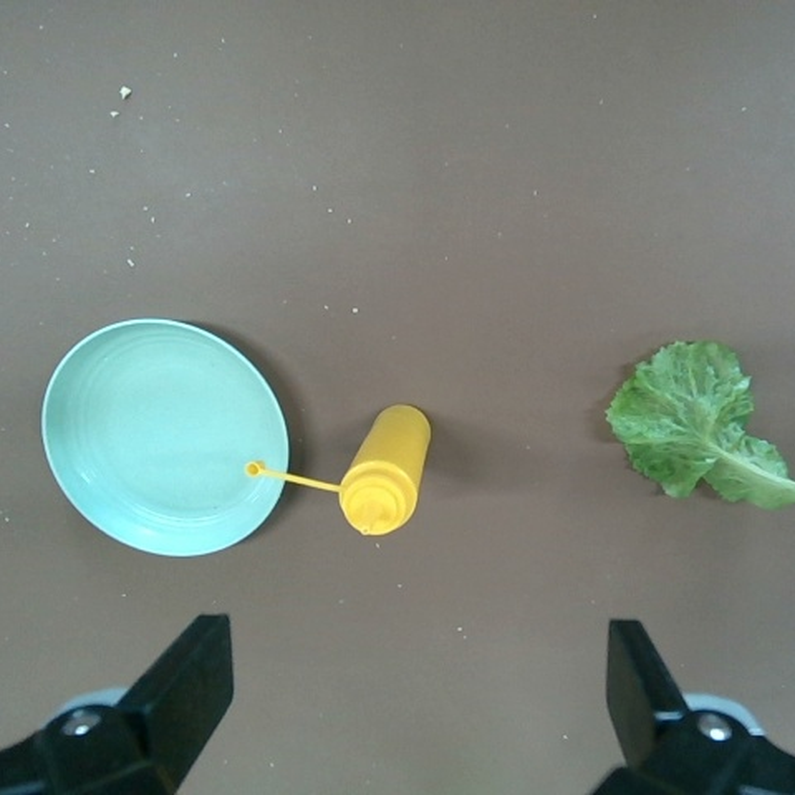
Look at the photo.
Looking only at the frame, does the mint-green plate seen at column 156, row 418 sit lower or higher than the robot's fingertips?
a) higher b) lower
a
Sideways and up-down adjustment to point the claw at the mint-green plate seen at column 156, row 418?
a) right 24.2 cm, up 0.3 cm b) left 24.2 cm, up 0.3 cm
b
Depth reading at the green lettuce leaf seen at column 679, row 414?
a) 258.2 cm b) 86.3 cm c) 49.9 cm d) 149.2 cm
c
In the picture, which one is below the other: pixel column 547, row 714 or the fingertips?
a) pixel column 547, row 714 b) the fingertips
a
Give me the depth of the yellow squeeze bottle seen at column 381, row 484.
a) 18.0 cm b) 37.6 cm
b
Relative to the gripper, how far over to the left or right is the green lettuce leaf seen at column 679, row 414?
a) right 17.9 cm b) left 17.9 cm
a
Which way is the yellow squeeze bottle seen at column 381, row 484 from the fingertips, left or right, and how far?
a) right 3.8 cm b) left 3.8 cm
b
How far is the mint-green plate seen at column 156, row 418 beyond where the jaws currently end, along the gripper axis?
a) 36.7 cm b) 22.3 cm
a
